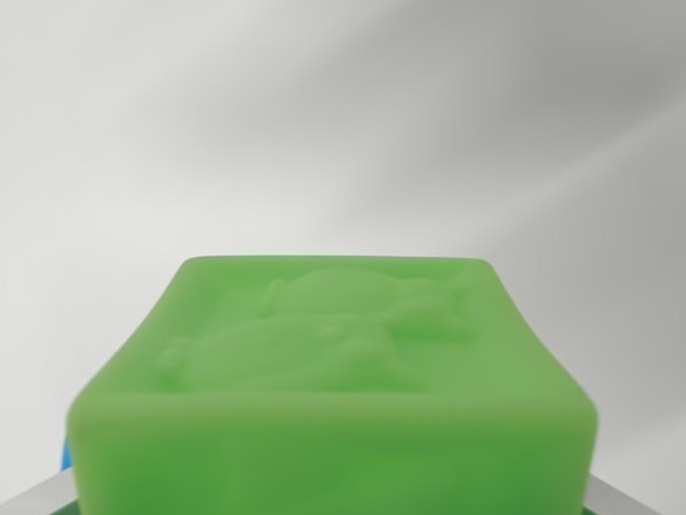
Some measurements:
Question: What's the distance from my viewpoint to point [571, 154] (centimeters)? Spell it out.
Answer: twenty-six centimetres

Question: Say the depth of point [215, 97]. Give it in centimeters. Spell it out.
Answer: twenty-six centimetres

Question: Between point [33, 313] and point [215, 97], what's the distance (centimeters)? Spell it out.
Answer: thirteen centimetres

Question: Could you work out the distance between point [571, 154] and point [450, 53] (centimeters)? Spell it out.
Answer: seven centimetres

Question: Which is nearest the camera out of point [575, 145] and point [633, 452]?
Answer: point [575, 145]

